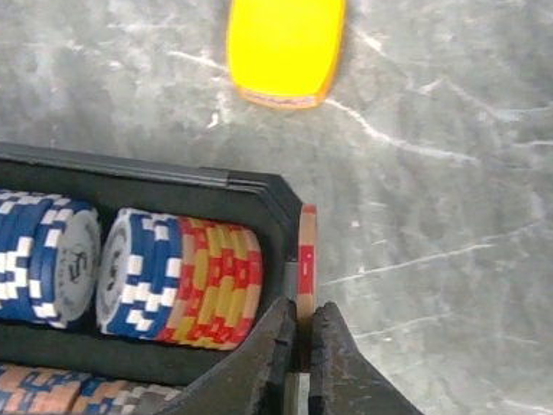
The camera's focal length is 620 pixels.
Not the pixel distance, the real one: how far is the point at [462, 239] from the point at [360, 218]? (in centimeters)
Close to 4.1 centimetres.
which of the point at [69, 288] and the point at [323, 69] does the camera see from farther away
Farther: the point at [323, 69]
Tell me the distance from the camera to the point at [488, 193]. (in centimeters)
Roughly 23.9 centimetres.
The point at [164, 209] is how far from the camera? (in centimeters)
I'd say 19.7 centimetres.
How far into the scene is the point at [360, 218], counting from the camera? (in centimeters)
It's about 24.2 centimetres away.
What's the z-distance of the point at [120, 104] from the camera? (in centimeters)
The depth is 26.0 centimetres.
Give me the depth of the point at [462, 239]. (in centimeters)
It's about 23.6 centimetres away.
